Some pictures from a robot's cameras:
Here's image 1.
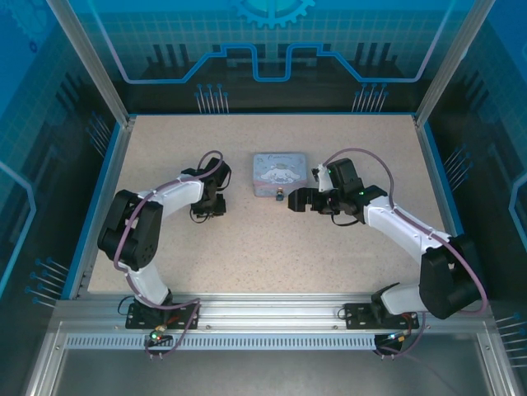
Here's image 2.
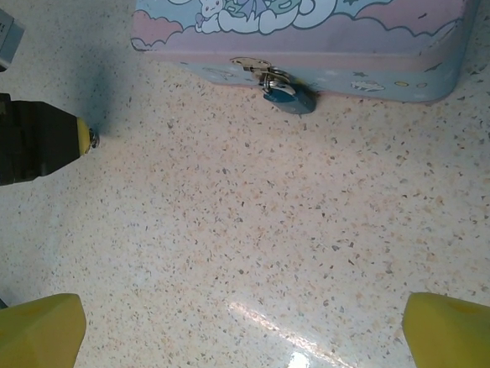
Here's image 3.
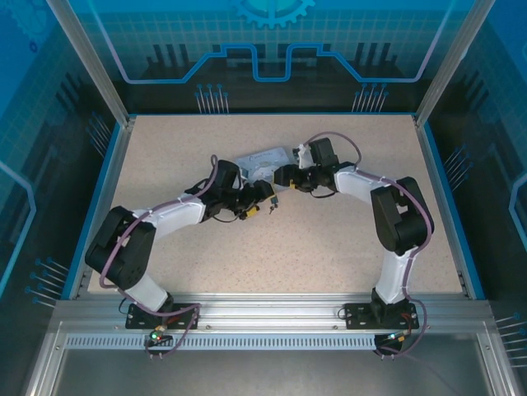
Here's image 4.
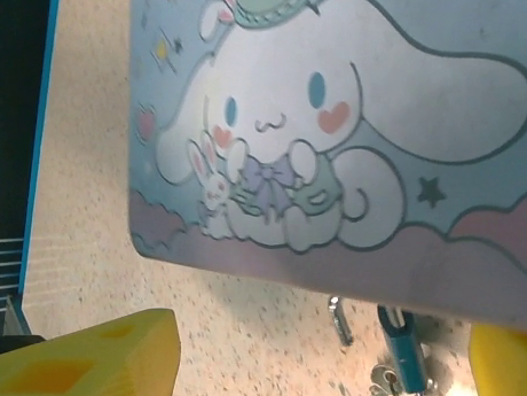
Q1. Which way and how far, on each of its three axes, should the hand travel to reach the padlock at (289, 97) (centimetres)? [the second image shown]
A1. right by 2.8 / up by 3.5 / forward by 12.5

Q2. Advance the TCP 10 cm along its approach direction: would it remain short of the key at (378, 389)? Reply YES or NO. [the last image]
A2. NO.

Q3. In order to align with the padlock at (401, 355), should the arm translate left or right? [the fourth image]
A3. right

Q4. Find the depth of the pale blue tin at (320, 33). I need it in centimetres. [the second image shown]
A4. 13.2

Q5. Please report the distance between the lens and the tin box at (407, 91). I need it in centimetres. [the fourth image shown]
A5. 8.4

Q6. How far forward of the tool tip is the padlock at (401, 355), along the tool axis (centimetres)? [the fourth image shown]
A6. 3.6

